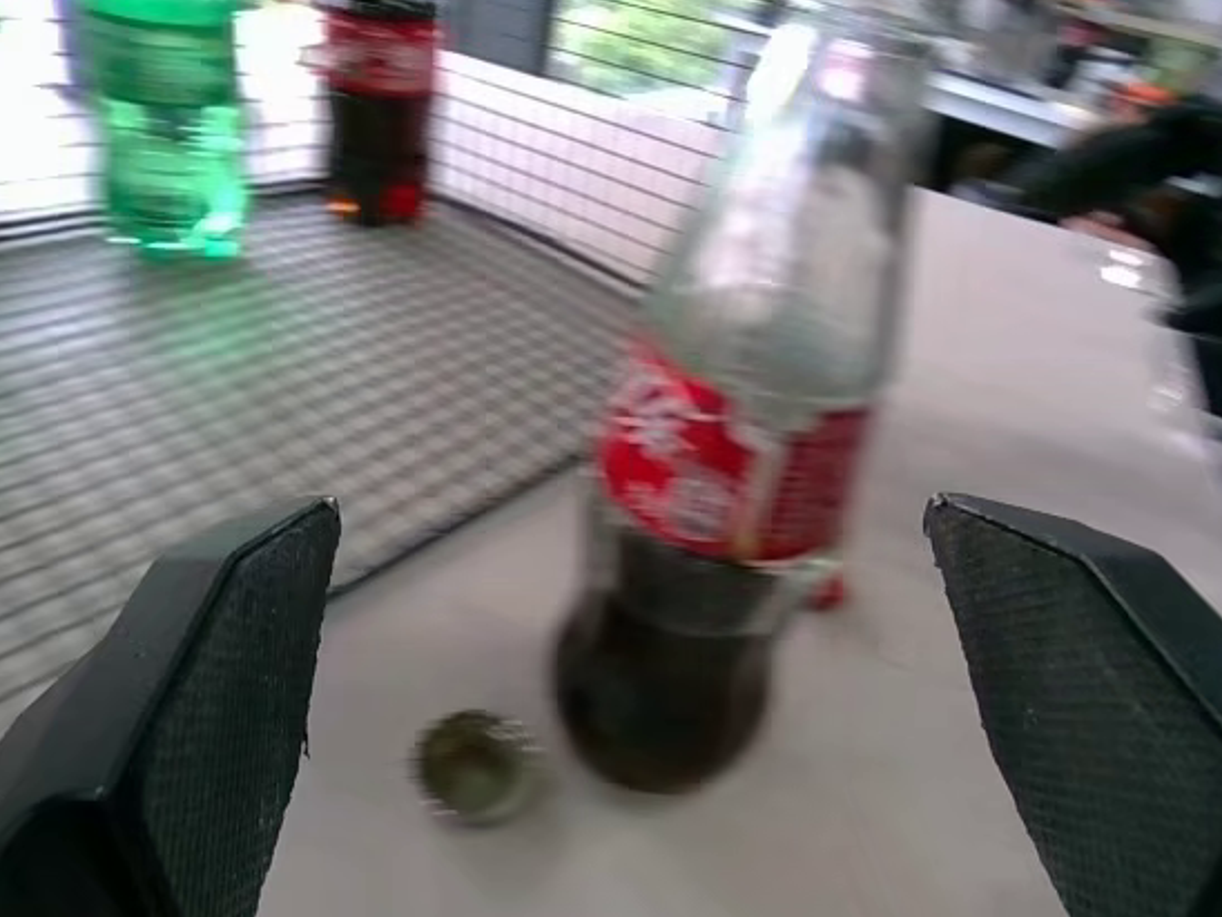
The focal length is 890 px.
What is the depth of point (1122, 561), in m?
0.07
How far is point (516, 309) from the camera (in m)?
0.40
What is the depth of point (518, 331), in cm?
38.2
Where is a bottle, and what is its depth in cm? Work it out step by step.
Position in the image: (732, 433)
Edges: (641, 327), (882, 383)
Size in the image = √((882 − 641)² + (383 − 327)²) = 247 px
True size ≈ 4.6 cm
Distance from the camera = focal length × true size / size in the image = 890 × 4.6 / 247 = 16.6 cm
